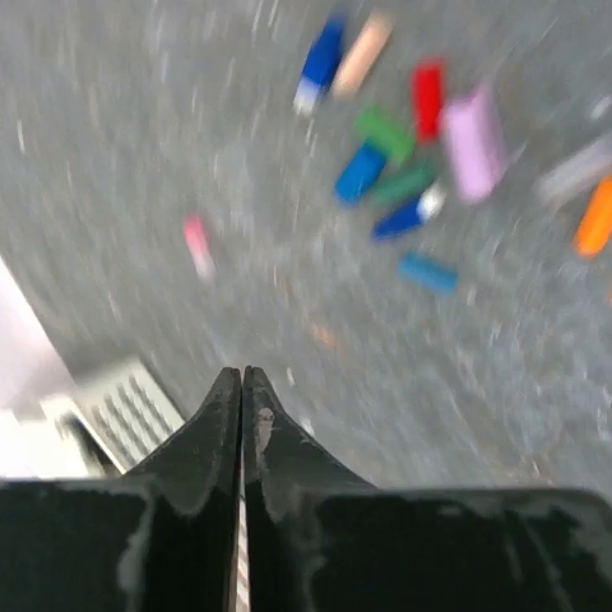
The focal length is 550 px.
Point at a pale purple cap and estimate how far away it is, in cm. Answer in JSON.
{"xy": [473, 143], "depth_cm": 22.9}
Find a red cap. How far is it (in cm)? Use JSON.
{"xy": [427, 96], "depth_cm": 24.3}
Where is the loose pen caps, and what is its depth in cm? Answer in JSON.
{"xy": [385, 130], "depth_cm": 26.2}
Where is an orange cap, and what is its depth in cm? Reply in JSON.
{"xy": [602, 214], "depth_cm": 22.7}
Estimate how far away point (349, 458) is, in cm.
41.7
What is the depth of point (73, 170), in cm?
42.5
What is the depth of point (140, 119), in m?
0.356
